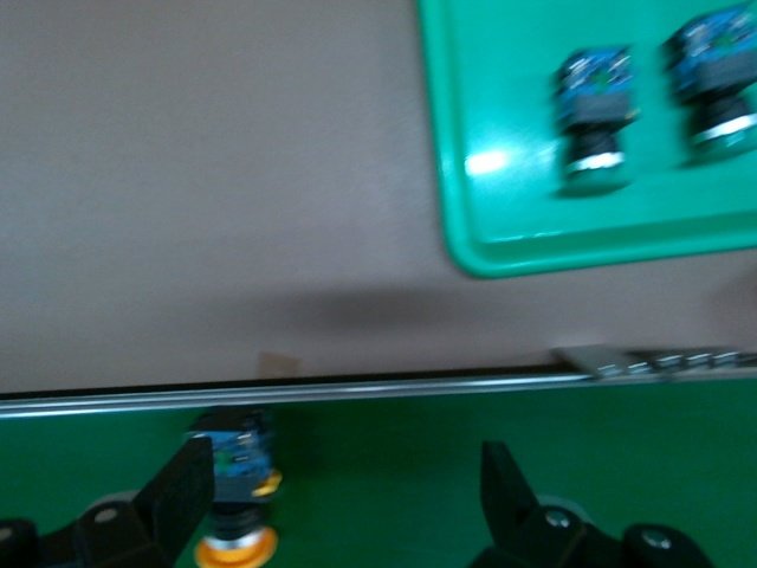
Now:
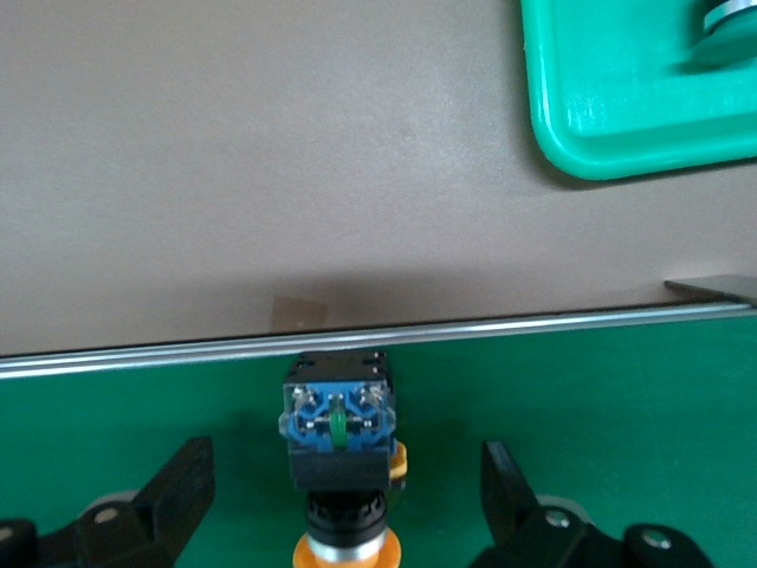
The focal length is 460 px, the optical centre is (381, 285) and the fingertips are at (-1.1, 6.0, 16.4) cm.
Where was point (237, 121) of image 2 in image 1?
[234, 222]
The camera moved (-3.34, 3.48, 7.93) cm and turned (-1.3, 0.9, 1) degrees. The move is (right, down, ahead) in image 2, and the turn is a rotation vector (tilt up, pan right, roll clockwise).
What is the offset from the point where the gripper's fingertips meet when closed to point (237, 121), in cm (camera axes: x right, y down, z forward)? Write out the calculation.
Match in image 1: (234, 222)
Lens distortion: small
Without the rotation = (234, 222) rotated by (1.3, -0.9, -1) degrees = (224, 214)
Disparity in y = 214 - 121 = 93 px
Pixels from centre = 214 - 285 = -71 px
Depth = (focal length * move down - pixels from centre * move ahead) / disparity = (460 * 3.48 - (-71) * 7.93) / 93 = (1600.8 - (-563.03)) / 93 = 2163.83 / 93 = 23.3 cm
Right of the camera = (x - centre x) * depth / focal length = (237 - 381) * 23.3 / 460 = -7.3 cm
Down from the camera = (y - centre y) * depth / focal length = (121 - 285) * 23.3 / 460 = -8.3 cm
From the fingertips = (right, down, depth) - fingertips = (-7.3, -8.3, 23.3) - (-1.1, 6.0, 16.4) = (-6.2, -14.3, 6.9) cm
Would the fingertips close on that exact spot? no
